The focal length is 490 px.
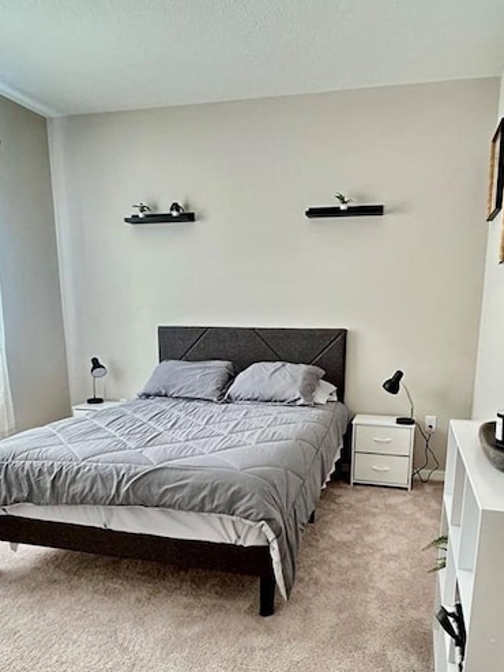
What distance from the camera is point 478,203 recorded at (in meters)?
3.42

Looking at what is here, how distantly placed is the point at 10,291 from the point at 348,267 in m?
2.51

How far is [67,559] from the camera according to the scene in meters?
2.40

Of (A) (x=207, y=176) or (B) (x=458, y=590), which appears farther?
(A) (x=207, y=176)

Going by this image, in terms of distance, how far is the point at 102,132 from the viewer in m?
4.30

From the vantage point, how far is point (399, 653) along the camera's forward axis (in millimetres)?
1620

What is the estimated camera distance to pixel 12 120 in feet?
13.3

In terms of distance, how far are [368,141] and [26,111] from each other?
2.58 m

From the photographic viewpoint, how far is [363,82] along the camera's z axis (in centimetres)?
357

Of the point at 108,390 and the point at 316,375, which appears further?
the point at 108,390

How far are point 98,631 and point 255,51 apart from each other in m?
3.20

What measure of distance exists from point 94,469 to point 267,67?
270 centimetres

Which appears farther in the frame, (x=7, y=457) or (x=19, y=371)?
(x=19, y=371)

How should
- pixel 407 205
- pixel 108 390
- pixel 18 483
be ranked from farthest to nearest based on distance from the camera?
pixel 108 390
pixel 407 205
pixel 18 483

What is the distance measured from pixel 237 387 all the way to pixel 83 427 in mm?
1143

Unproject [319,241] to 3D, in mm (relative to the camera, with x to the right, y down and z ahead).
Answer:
(512, -651, 3762)

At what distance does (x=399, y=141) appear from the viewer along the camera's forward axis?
11.7ft

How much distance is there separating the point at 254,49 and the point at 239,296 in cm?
156

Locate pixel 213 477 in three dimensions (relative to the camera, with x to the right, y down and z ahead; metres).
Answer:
(-0.15, 0.58, 1.92)

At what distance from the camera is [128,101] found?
405 centimetres

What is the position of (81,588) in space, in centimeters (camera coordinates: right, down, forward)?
(-79, 117, 214)

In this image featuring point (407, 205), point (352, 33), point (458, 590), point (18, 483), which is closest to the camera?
point (458, 590)

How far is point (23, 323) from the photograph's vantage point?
3.99 m
